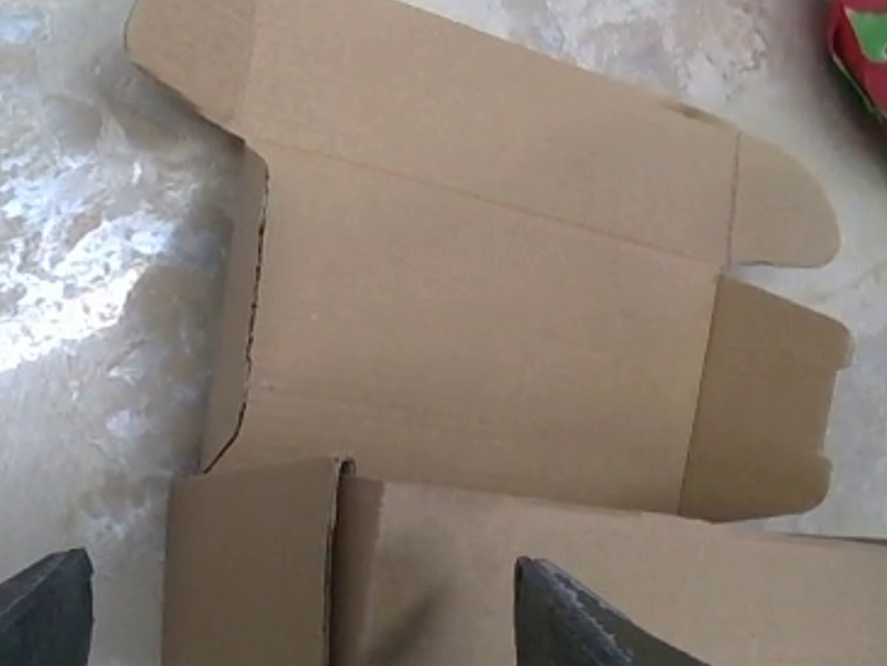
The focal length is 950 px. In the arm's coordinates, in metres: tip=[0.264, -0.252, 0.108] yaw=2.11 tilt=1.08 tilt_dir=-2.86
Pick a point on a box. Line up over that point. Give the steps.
Box: pixel (478, 303)
Going straight down, the gripper lands at: (139, 581)
Gap right in the picture ≈ 0.094 m
Gap up in the picture ≈ 0.080 m
Picture right, in the arm's axes = (cos(yaw), sin(yaw)) = (cos(2.11), sin(2.11)) = (-0.513, 0.858)
Picture up, in the arm's axes = (-sin(yaw), cos(yaw)) = (-0.858, -0.513)
Move = gap right × picture right + gap up × picture up = 0.094 × (-0.513, 0.858) + 0.080 × (-0.858, -0.513) = (-0.117, 0.040) m
Target = tip + move = (0.264, -0.252) + (-0.117, 0.040) = (0.147, -0.212) m
Distance to move = √((-0.117)² + 0.040²) = 0.124 m
Lined up already (within 0.02 m)? 0.124 ≥ 0.02, so no
